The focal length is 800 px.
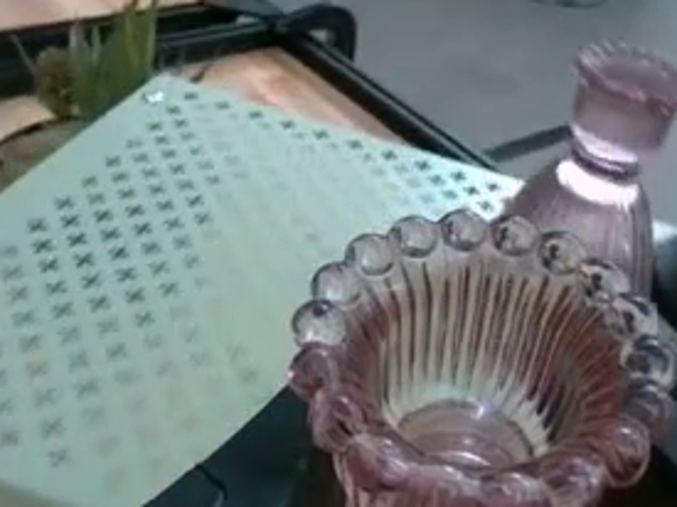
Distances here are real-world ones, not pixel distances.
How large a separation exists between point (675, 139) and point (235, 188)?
247.4cm

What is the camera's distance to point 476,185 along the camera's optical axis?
0.348m

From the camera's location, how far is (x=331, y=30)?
0.734m

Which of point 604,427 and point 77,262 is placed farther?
point 77,262

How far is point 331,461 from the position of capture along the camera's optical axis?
82 mm

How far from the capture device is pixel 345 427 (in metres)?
0.078

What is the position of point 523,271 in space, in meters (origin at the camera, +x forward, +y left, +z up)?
(0.090, -0.021, -0.002)

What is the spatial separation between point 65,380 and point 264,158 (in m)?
0.138

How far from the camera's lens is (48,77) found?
0.458m

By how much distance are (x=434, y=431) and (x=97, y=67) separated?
0.385m

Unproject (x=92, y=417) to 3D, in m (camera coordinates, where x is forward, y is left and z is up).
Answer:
(0.230, 0.069, -0.046)

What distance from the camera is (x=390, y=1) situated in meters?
3.068

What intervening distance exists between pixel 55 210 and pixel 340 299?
0.237 m

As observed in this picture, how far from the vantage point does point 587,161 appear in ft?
0.854

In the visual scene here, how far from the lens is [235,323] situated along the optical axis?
26.5 cm

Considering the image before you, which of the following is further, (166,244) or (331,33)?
(331,33)

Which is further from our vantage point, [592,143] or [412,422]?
[592,143]
